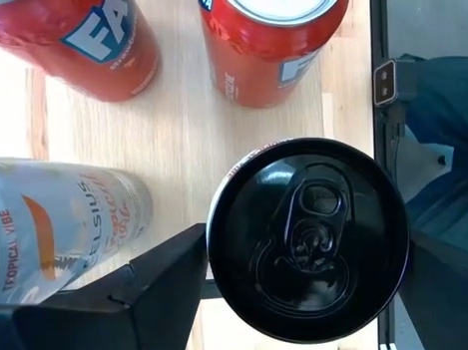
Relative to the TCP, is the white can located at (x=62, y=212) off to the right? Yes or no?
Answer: No.
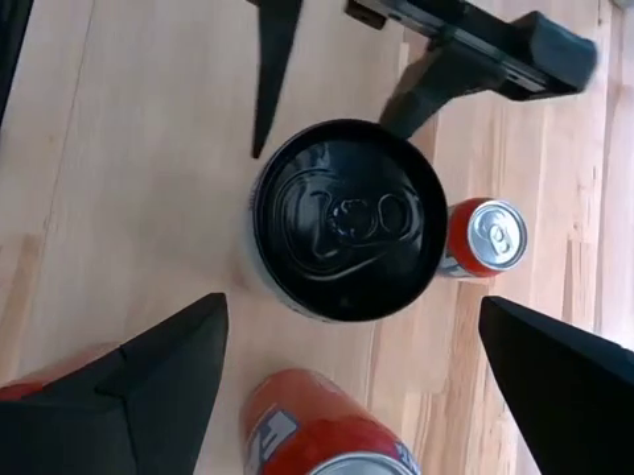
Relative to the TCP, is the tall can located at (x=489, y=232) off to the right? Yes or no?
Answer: Yes.
